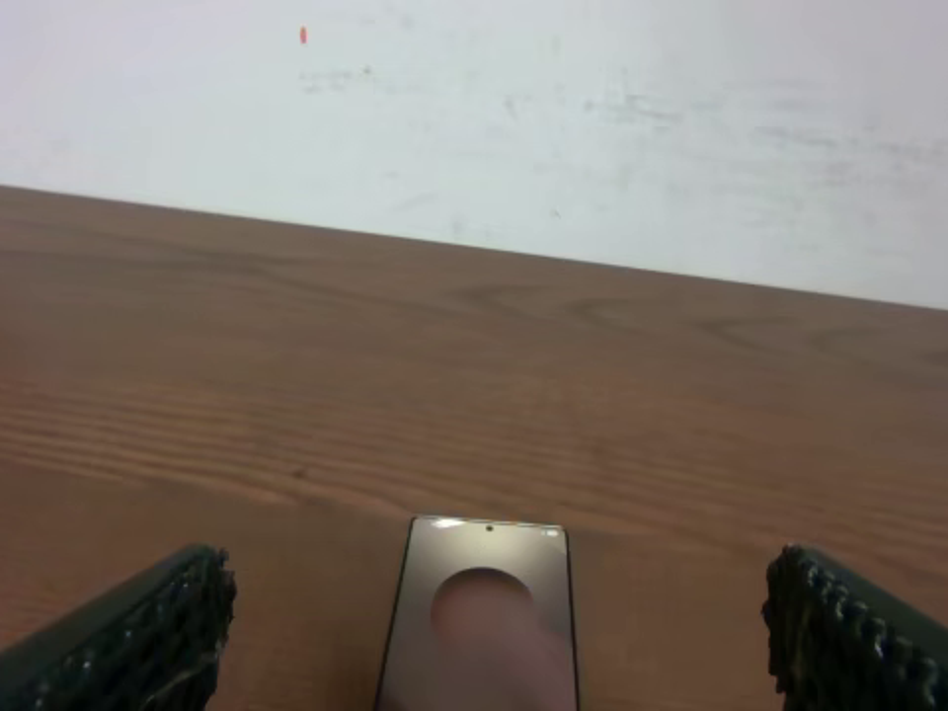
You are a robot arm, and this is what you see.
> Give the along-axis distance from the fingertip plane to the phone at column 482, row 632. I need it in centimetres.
11.9 cm.
